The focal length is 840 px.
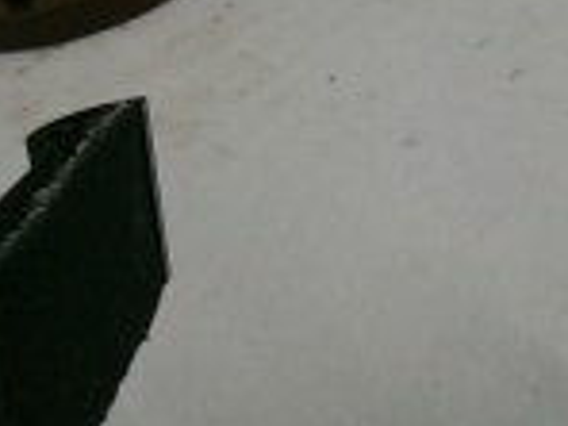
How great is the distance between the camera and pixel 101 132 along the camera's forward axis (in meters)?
0.093

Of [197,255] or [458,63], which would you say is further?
[458,63]

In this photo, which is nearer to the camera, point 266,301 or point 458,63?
point 266,301

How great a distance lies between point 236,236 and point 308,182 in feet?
0.064

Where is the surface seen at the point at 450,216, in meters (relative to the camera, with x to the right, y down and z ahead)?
(0.034, 0.001, 0.164)

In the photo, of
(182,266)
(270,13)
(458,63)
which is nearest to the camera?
(182,266)

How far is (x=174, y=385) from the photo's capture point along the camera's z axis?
15.1cm

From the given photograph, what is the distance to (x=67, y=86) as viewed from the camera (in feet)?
0.729

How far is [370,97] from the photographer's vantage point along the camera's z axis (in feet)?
0.637

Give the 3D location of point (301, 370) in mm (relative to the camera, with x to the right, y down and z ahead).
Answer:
(4, 27, 147)

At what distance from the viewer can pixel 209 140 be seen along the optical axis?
0.643 ft

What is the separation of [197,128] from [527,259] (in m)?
0.085

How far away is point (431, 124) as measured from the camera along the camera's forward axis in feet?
0.602

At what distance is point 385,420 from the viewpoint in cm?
13.7

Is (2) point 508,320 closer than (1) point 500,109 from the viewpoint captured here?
Yes

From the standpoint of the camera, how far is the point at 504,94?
0.610ft

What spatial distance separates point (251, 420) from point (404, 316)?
1.27 inches

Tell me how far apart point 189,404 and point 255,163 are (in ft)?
0.196

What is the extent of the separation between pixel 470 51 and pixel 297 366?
9.4 cm

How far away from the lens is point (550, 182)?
16.4cm

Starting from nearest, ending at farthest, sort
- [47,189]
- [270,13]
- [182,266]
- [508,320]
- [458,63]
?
[47,189]
[508,320]
[182,266]
[458,63]
[270,13]

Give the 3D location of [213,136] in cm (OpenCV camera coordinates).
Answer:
(-1.6, -1.8, 19.6)
